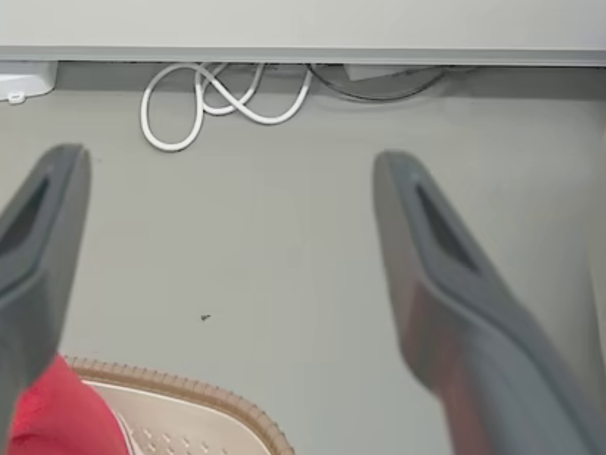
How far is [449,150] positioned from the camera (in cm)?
76.6

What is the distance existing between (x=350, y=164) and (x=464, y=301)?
2.244 feet

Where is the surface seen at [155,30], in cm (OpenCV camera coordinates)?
(-16.5, -21.9, 77.1)

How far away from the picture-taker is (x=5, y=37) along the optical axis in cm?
79.9

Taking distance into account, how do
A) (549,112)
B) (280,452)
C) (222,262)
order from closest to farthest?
(280,452) → (222,262) → (549,112)

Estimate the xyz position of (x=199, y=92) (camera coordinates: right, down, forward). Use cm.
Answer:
(-12.5, -16.1, 84.2)

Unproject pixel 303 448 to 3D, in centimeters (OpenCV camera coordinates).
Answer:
(-0.1, 16.1, 55.8)

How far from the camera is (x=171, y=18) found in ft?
2.484

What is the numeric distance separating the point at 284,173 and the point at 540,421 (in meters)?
0.690

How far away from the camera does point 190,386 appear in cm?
41.6

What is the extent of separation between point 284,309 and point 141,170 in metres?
0.243

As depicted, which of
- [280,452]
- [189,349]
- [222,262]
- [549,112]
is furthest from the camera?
[549,112]

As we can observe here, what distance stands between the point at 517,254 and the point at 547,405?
621mm

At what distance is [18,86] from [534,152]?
0.607 m

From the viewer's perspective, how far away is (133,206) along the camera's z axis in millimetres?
735

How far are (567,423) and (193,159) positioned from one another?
2.379ft

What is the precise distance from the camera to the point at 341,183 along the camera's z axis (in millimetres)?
741

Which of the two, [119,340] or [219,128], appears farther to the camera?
[219,128]

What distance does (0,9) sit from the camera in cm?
77.0

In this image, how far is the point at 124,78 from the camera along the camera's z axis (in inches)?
34.59

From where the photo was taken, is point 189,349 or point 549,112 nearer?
point 189,349

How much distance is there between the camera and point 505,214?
0.705m

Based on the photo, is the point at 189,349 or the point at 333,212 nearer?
the point at 189,349
